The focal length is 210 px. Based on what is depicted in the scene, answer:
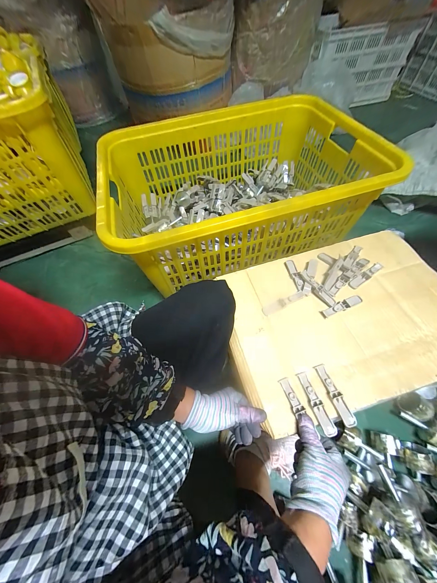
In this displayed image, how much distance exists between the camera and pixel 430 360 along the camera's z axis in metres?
0.39

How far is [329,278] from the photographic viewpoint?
0.47 meters

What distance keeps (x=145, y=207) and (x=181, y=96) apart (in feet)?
2.00

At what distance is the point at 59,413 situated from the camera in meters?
0.20

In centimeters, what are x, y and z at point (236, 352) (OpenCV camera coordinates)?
(3.7, 12.4, 42.0)

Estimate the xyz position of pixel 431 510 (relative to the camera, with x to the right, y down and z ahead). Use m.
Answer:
(0.457, 0.470, 0.440)

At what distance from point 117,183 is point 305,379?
75.6 cm

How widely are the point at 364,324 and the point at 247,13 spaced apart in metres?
1.46

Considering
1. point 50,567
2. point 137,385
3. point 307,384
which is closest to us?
point 50,567

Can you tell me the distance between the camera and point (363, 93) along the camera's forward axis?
1.46 meters

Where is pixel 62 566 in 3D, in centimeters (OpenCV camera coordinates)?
(-12.0, 21.2, 15.8)

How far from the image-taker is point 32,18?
100.3 centimetres

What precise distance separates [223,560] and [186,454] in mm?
140

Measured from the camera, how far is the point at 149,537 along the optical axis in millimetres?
280

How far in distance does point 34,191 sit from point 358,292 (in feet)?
3.42

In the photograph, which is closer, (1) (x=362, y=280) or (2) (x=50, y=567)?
(2) (x=50, y=567)

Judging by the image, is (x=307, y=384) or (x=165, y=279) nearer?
(x=307, y=384)

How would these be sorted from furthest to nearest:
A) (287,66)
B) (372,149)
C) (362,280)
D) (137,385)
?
(287,66), (372,149), (362,280), (137,385)

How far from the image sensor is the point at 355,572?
1.450 feet

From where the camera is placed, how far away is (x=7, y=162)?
2.036ft

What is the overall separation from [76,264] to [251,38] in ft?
4.74

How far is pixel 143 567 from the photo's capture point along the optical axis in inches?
9.93

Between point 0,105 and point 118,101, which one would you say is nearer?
point 0,105
